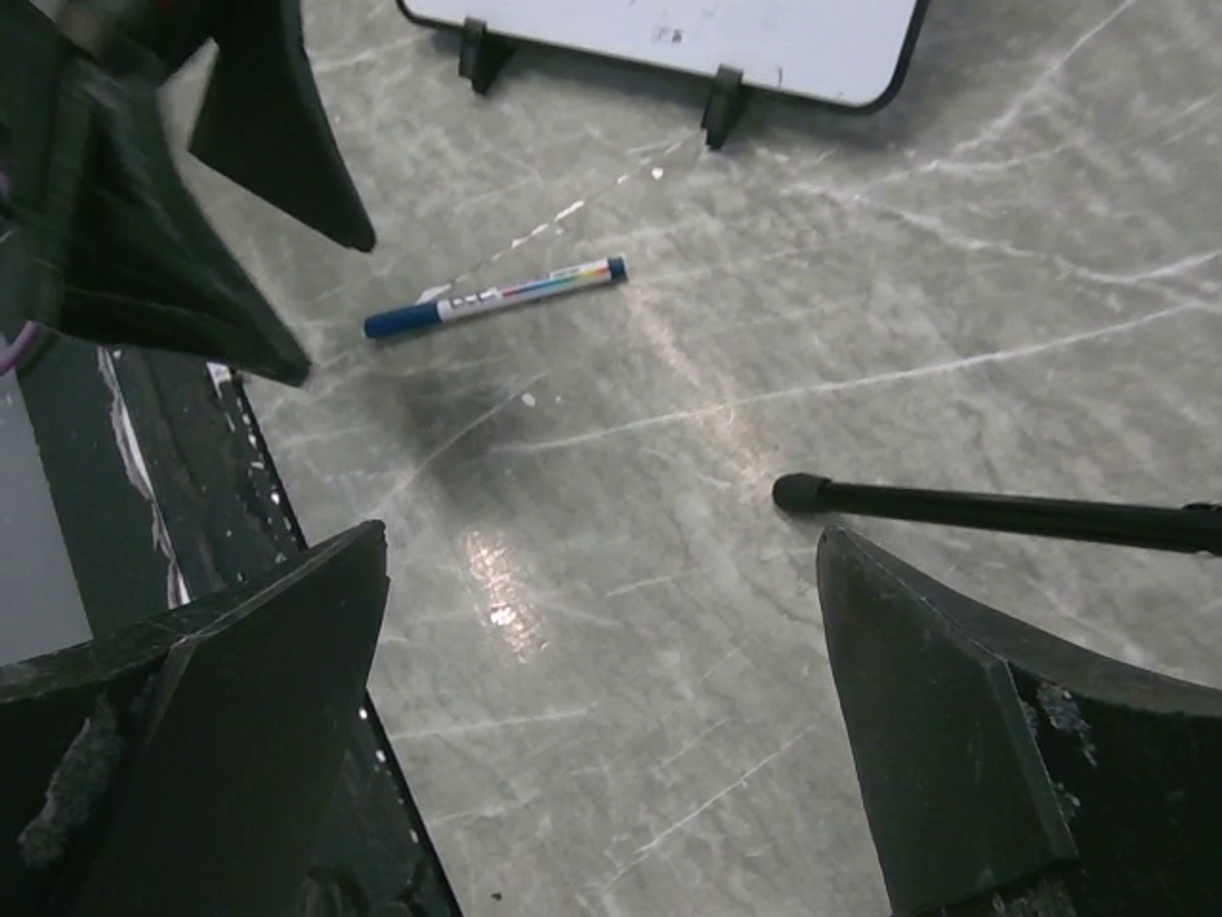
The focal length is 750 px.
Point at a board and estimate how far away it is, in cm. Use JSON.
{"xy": [837, 52], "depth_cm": 35.8}
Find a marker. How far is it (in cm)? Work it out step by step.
Location: (417, 316)
Endpoints: (366, 330), (625, 265)
Size in the image = √((625 - 366)² + (330 - 265)²) = 267 px
Physical size ≈ 14.3 cm
Depth = focal length × physical size / size in the image = 750 × 14.3 / 267 = 40.2 cm
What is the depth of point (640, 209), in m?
0.399
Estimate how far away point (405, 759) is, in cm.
33.6
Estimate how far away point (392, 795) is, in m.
0.332
